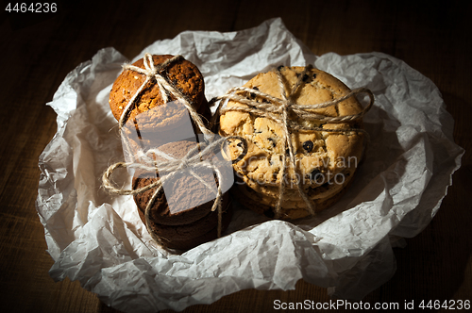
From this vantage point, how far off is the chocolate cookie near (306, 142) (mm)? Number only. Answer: 346
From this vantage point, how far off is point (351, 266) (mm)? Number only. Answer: 337
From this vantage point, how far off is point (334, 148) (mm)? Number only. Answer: 347
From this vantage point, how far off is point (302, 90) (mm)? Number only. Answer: 363
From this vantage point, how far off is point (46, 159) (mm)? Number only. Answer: 373
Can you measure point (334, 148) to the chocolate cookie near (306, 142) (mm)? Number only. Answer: 18
